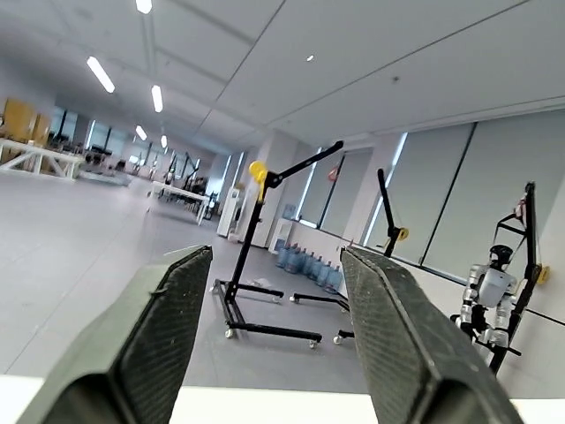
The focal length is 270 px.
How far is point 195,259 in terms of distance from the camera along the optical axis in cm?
8.7

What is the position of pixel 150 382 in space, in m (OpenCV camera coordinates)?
(-0.031, 0.036, 0.064)

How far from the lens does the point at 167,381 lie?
72 mm

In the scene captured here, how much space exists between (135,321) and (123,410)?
0.019 metres

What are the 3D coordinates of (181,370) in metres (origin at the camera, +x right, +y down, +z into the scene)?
(-0.030, 0.042, 0.081)

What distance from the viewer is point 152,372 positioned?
0.064 meters

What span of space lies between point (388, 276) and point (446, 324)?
16 millimetres

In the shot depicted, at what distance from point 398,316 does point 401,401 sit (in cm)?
2.0

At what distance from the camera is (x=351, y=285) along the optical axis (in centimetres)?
9.0

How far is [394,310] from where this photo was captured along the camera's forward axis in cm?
6.3

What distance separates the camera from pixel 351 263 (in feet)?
0.292

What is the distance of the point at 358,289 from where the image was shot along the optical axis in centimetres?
8.2

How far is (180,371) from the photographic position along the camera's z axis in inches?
3.16

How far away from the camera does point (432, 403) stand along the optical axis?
2.19 inches

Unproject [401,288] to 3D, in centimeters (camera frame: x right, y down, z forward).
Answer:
(2.9, 1.4, 6.6)
